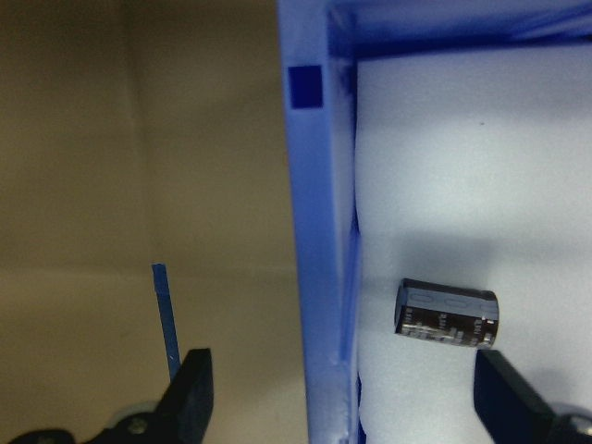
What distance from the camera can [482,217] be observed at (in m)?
0.21

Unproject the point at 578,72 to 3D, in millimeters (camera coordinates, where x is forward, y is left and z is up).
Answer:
(187, -123, 66)

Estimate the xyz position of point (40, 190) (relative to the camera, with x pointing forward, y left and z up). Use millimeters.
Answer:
(282, 171, 21)

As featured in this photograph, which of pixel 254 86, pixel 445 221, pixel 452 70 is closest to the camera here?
pixel 452 70

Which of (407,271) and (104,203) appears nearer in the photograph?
(407,271)

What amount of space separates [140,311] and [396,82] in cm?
22.5

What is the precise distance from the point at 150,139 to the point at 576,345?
26.6 cm

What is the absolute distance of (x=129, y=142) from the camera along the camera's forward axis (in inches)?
10.31

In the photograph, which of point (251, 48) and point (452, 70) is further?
point (251, 48)

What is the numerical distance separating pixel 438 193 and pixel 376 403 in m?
0.13

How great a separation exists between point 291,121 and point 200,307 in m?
0.21

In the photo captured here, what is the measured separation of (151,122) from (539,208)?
21.7 cm

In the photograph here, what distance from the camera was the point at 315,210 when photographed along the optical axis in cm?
11.4

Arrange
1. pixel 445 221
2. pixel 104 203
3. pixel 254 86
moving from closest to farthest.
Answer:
pixel 445 221, pixel 254 86, pixel 104 203

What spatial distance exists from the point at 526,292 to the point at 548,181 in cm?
5.8

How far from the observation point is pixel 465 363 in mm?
239

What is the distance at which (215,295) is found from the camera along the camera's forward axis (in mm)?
286

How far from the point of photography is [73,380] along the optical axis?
0.33 metres

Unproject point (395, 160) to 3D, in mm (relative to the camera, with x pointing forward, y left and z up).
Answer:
(211, -47, 31)

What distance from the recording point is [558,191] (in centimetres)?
20.4

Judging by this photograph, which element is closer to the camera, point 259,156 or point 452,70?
point 452,70

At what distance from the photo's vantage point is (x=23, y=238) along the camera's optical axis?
296 mm

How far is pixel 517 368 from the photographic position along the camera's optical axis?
235 mm
